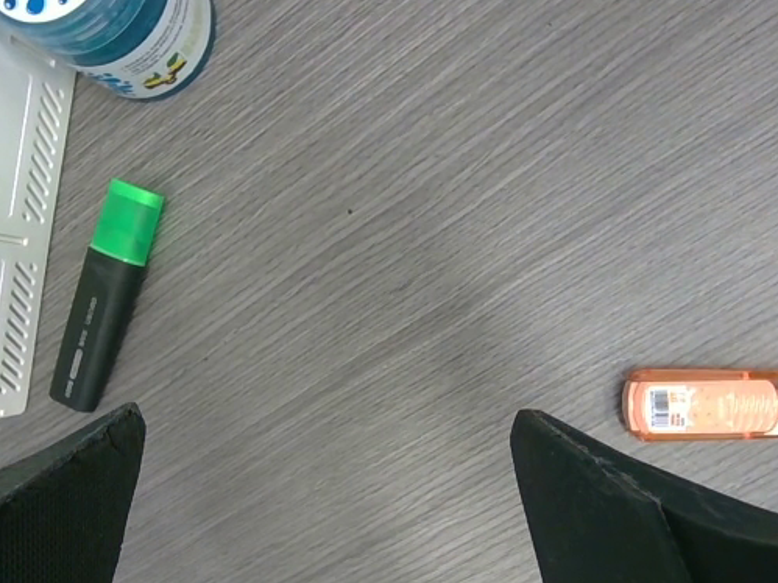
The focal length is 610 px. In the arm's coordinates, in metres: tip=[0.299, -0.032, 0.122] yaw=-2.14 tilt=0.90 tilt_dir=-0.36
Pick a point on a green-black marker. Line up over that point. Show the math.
Green-black marker: pixel (119, 250)
Spot straight below the gripper: (402, 386)
Gap right in the picture ≈ -0.121 m
Gap up in the picture ≈ 0.057 m
Picture right, in the arm's axes = (cos(yaw), sin(yaw)) = (cos(-2.14), sin(-2.14)) = (-0.539, -0.842)
Picture up, in the arm's axes = (-sin(yaw), cos(yaw)) = (0.842, -0.539)
Move = gap right × picture right + gap up × picture up = -0.121 × (-0.539, -0.842) + 0.057 × (0.842, -0.539) = (0.113, 0.071) m
New position = tip + move = (0.299, -0.032) + (0.113, 0.071) = (0.412, 0.039) m
Distance to move = √(0.113² + 0.071²) = 0.133 m
Lined up to begin with (within 0.02 m)? 0.133 ≥ 0.02, so no
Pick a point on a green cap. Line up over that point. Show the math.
Green cap: pixel (130, 219)
Spot straight below the gripper: (402, 386)
Gap right in the picture ≈ -0.115 m
Gap up in the picture ≈ 0.071 m
Picture right, in the arm's axes = (cos(yaw), sin(yaw)) = (cos(-2.14), sin(-2.14)) = (-0.539, -0.842)
Picture up, in the arm's axes = (-sin(yaw), cos(yaw)) = (0.842, -0.539)
Move = gap right × picture right + gap up × picture up = -0.115 × (-0.539, -0.842) + 0.071 × (0.842, -0.539) = (0.122, 0.059) m
New position = tip + move = (0.299, -0.032) + (0.122, 0.059) = (0.421, 0.027) m
Distance to move = √(0.122² + 0.059²) = 0.136 m
Lined up to begin with (within 0.02 m)? 0.136 ≥ 0.02, so no
